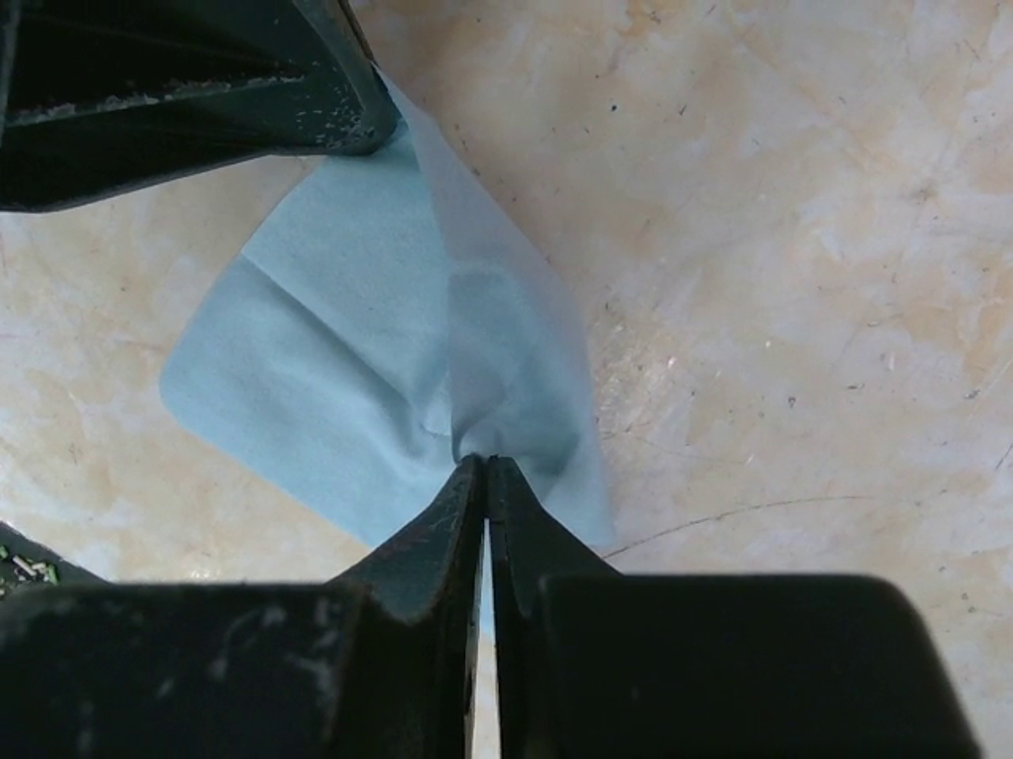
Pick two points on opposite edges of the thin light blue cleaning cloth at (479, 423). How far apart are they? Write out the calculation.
Actual size ≈ 12.4 cm
Opposite edges: (259, 229), (609, 538)
Size in pixels = √((609 − 259)² + (538 − 229)²) = 467 px
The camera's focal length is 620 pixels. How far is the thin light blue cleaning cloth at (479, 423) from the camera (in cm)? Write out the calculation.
Distance = focal length × actual size / size in pixels = 620 × 12.4 / 467 = 16.5 cm
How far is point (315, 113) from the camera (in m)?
0.120
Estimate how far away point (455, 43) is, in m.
0.144
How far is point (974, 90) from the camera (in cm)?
14.9
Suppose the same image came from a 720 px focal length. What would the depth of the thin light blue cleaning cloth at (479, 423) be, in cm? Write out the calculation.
Distance = focal length × actual size / size in pixels = 720 × 12.4 / 467 = 19.1 cm
